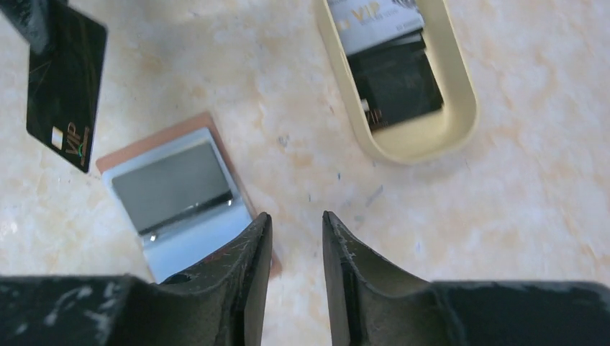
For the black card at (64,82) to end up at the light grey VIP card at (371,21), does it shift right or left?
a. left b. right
b
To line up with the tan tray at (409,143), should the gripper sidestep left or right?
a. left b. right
b
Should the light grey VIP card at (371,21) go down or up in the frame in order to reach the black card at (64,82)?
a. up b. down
b
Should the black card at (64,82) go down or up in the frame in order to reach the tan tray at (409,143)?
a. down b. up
a
